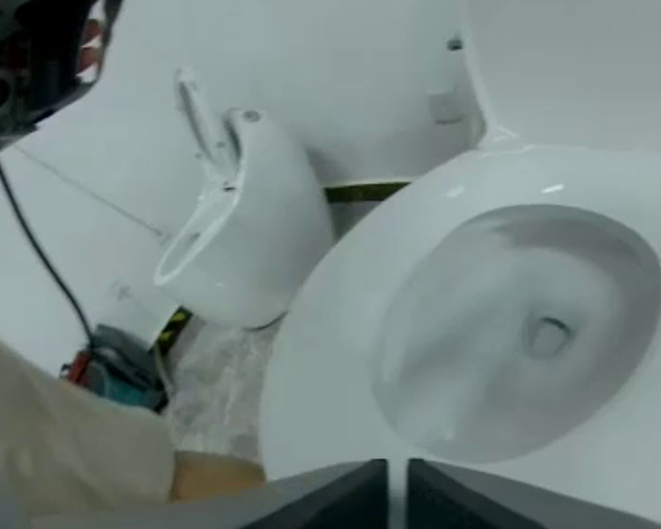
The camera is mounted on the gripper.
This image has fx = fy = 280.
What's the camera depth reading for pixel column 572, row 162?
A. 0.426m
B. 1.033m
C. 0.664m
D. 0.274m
D
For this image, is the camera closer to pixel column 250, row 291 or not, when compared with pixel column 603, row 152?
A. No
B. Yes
A
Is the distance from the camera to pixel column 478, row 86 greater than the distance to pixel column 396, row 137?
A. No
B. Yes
A
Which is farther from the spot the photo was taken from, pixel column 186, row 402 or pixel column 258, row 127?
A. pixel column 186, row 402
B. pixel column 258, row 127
A
